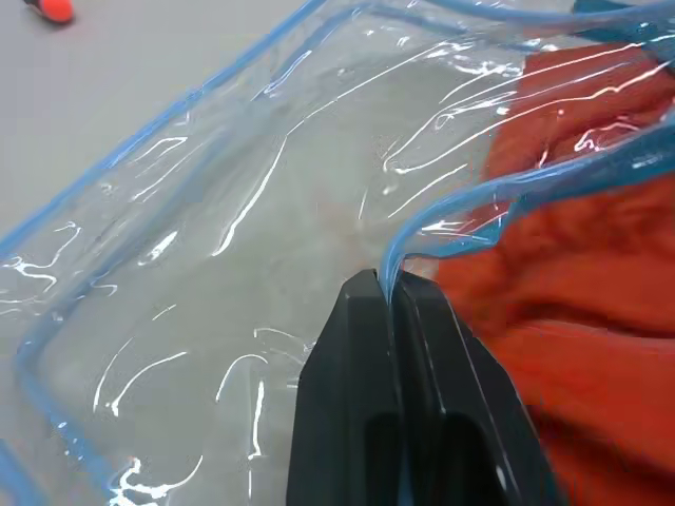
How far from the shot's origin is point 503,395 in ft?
0.200

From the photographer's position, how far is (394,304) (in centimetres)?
8.1

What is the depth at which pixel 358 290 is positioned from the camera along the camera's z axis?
79 mm

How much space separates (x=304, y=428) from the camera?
6.0 centimetres
